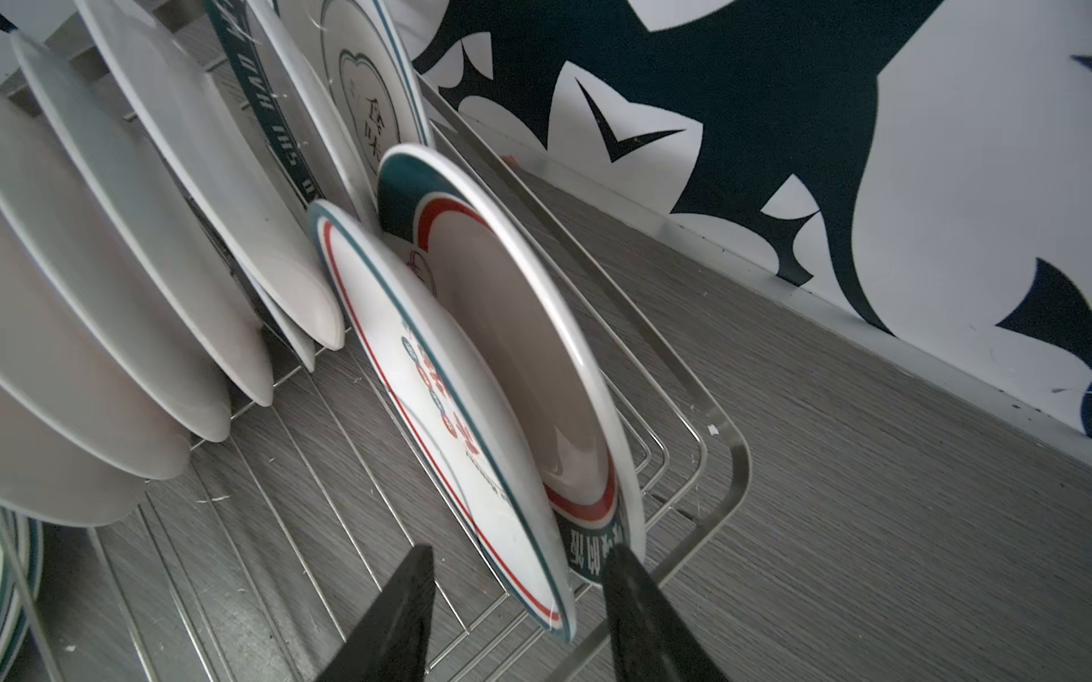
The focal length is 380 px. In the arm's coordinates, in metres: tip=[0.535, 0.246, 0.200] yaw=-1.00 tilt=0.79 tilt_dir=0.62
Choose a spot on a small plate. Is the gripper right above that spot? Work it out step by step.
Small plate: at (168, 88)
Going straight down, the gripper lands at: (532, 508)
Gap right in the image ≈ -0.128 m
Gap up in the image ≈ 0.146 m
Image right, in the arm's axes = (cos(yaw), sin(yaw)) = (cos(-1.00), sin(-1.00)) = (0.540, -0.841)
Image up, in the arm's axes = (-sin(yaw), cos(yaw)) = (0.841, 0.540)
Move = gap right * image right + gap up * image up = -0.128 * (0.540, -0.841) + 0.146 * (0.841, 0.540) = (0.054, 0.186) m
New position = tip + move = (0.535, 0.246) + (0.054, 0.186) = (0.589, 0.432) m
Distance to move = sqrt(0.054^2 + 0.186^2) = 0.194 m
Lined up (within 0.02 m)? 0.194 >= 0.02, so no
